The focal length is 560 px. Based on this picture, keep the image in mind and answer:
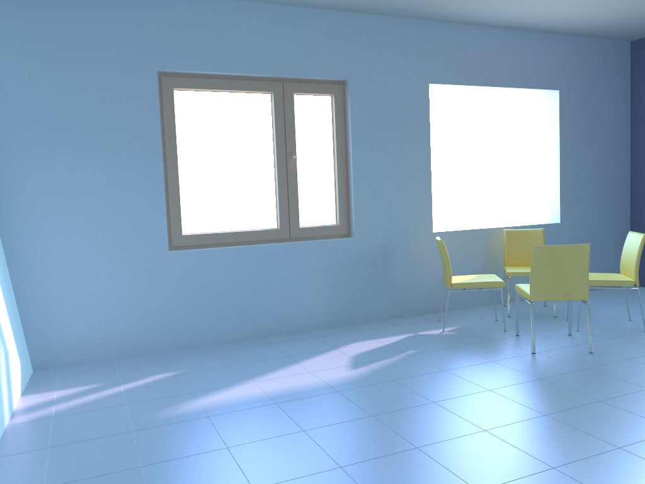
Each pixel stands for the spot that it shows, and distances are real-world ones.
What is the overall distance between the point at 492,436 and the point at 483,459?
0.75ft

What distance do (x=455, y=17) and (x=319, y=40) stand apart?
1.21 m

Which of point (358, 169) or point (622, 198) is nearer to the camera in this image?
point (358, 169)

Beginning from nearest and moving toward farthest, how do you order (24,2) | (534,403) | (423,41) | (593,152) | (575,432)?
(575,432) → (534,403) → (24,2) → (423,41) → (593,152)

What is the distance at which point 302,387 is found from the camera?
10.2 feet

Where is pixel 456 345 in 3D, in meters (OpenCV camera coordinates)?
(0.92, 0.71, 3.85)

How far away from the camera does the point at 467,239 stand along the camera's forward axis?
196 inches

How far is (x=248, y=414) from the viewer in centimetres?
276

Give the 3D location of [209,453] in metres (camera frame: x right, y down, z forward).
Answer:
(-0.48, 0.89, 2.35)

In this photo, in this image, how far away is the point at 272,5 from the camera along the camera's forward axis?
13.6 feet

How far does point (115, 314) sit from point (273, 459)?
2.02 m

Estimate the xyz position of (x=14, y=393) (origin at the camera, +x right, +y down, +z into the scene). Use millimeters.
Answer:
(-1655, 815, 3004)

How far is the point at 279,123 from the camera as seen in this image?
428 cm

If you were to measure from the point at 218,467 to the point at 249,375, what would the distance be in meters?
1.15

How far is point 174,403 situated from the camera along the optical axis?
295 cm

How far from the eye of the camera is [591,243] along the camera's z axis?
18.4ft

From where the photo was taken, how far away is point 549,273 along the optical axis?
3545 millimetres

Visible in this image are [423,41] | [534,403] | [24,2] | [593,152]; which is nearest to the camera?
[534,403]

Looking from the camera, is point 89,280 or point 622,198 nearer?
point 89,280

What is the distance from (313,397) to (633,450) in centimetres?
148

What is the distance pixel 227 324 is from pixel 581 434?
2.54 meters

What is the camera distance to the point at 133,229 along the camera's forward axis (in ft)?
12.6

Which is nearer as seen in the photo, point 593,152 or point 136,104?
point 136,104
